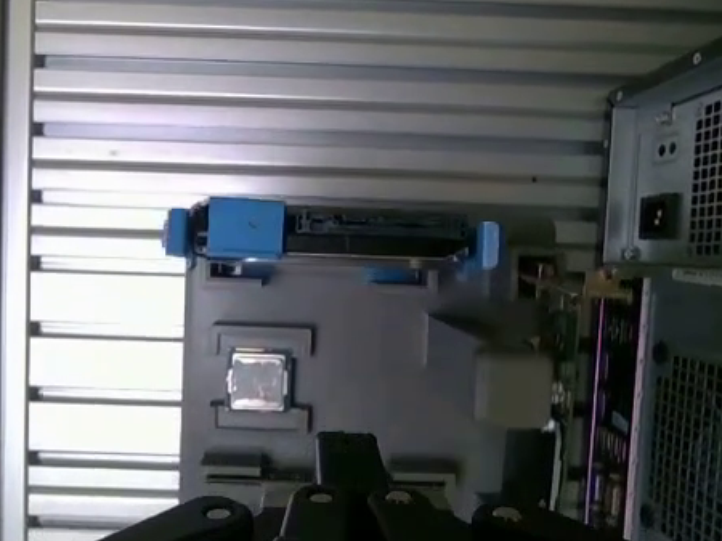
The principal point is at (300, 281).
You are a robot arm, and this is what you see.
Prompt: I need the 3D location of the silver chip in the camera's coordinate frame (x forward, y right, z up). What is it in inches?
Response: 14.3, -1.1, -2.2

